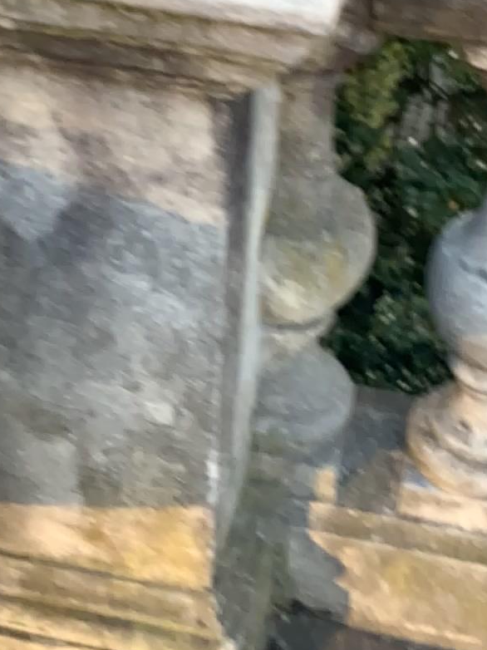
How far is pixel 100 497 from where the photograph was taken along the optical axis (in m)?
1.66

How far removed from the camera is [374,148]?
2.38 m

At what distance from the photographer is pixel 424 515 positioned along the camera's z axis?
1.83 meters

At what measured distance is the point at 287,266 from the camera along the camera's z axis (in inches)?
62.5

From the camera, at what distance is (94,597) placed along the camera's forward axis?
5.72 ft

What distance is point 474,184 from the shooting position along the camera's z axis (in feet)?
7.95

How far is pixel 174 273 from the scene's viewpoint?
4.70 feet

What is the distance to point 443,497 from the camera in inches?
71.4

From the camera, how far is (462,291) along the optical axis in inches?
65.0

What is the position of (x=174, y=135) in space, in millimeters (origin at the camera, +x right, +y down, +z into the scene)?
(-68, -188, 1317)
